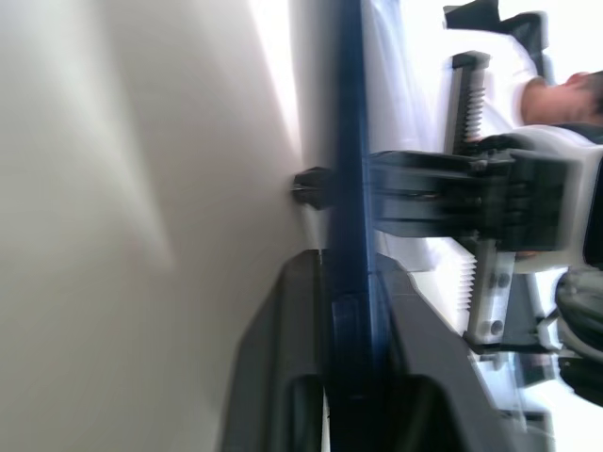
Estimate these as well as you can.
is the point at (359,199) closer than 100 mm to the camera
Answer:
yep
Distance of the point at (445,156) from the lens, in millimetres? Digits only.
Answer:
131
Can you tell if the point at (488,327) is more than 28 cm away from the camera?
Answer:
nope
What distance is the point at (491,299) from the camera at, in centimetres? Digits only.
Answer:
14.8
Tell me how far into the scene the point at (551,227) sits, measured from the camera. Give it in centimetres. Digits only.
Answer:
13.0
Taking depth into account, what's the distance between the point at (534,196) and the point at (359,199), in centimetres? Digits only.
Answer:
9.4
